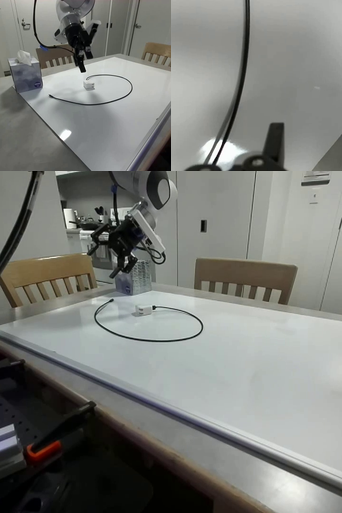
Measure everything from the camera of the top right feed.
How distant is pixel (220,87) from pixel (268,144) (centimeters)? 14.9
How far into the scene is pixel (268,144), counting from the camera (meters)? 0.132
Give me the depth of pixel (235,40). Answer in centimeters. 27.9
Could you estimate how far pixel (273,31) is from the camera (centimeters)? 30.9
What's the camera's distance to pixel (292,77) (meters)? 0.341
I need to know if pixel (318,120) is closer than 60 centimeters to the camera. Yes.
